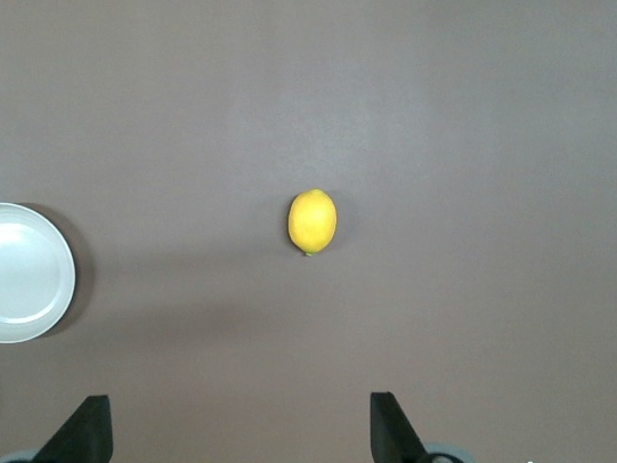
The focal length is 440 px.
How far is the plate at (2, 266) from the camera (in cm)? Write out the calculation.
Physical span ~ 19.6 cm
Edges: (2, 203), (2, 342)
Span in the image = 342 - 203 = 139 px
Depth = focal length * physical span / span in the image = 440 * 19.6 / 139 = 62.0 cm
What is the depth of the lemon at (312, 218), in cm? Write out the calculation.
Physical span ~ 8.5 cm
Edges: (312, 189), (312, 253)
Span in the image = 253 - 189 = 64 px
Depth = focal length * physical span / span in the image = 440 * 8.5 / 64 = 58.4 cm
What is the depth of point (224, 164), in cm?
62.4
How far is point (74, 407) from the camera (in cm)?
65.8
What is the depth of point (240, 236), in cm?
63.5
